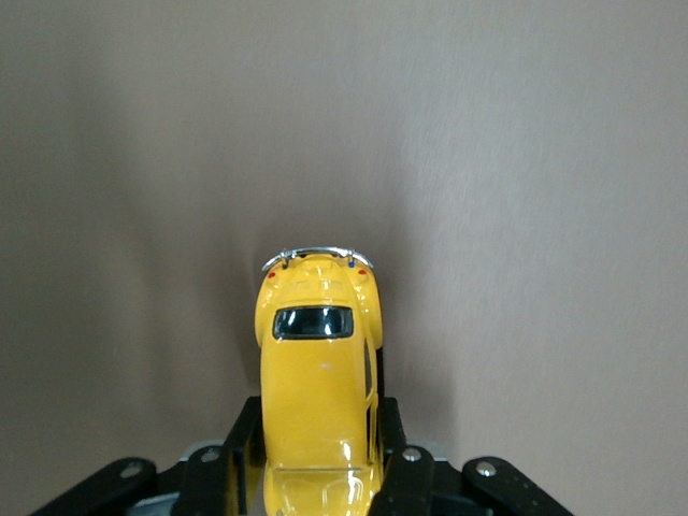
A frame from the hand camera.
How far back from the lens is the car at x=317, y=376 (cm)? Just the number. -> 13.0
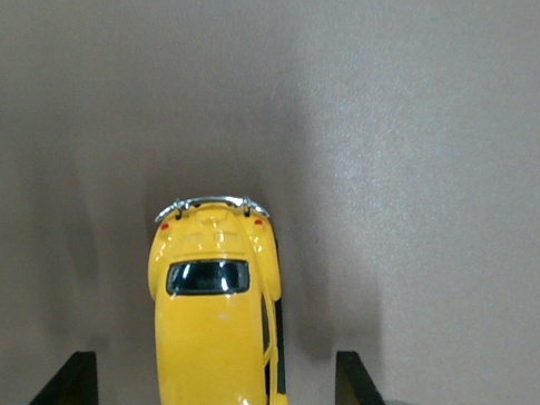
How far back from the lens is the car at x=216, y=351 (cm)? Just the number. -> 12.8
